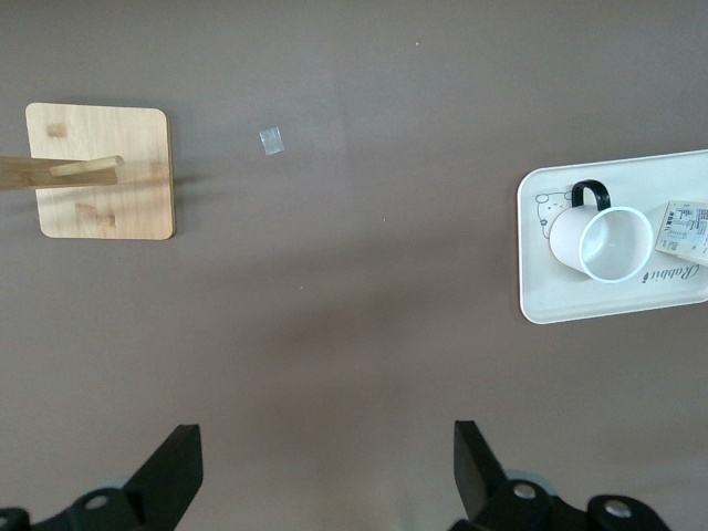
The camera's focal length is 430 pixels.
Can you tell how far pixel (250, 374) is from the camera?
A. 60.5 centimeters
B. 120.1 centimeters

A. 60.5 centimeters

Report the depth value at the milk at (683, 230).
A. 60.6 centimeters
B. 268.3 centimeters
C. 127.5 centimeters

A. 60.6 centimeters

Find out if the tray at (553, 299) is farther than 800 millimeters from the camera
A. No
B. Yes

A. No

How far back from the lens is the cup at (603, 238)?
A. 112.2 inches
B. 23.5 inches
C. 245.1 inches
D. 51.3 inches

B. 23.5 inches

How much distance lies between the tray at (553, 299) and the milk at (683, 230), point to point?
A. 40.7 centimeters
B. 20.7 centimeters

B. 20.7 centimeters

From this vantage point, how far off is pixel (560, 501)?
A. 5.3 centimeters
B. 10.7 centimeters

B. 10.7 centimeters

